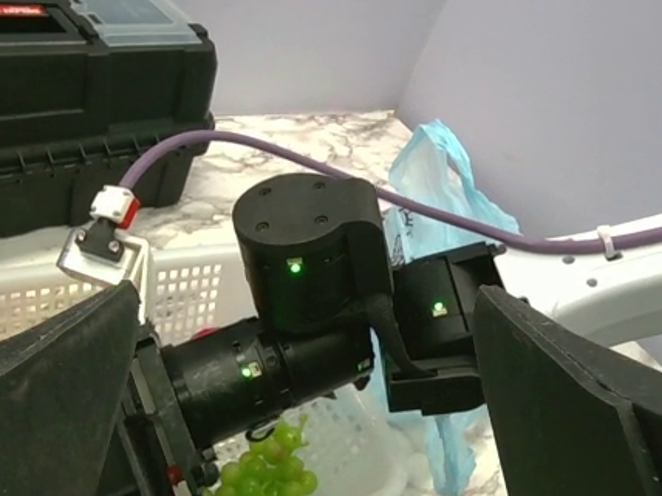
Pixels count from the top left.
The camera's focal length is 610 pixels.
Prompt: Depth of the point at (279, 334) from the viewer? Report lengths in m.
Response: 0.304 m.

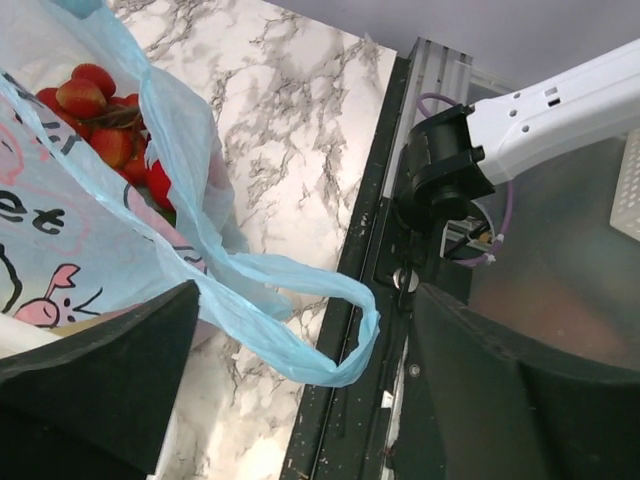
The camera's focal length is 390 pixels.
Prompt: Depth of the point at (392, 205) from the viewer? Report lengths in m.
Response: 0.470 m.

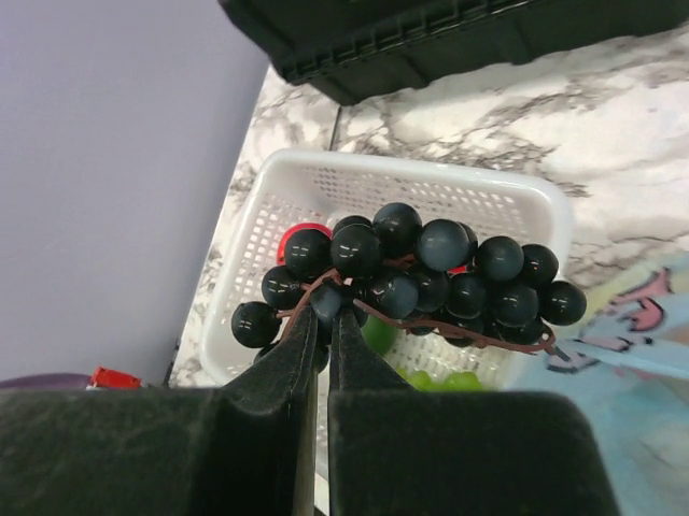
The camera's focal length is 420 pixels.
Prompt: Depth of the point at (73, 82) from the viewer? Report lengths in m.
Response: 0.584 m.

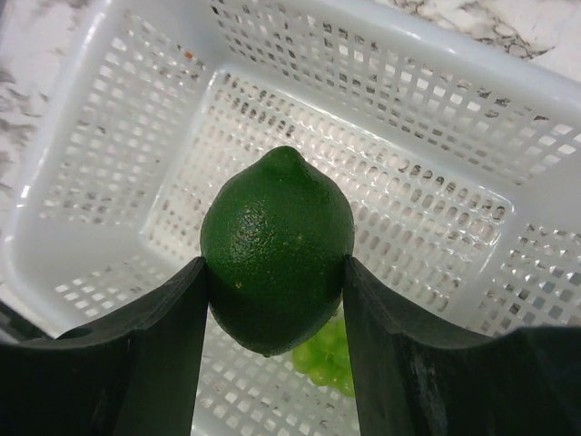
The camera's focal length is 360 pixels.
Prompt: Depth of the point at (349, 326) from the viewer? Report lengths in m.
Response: 0.128 m.

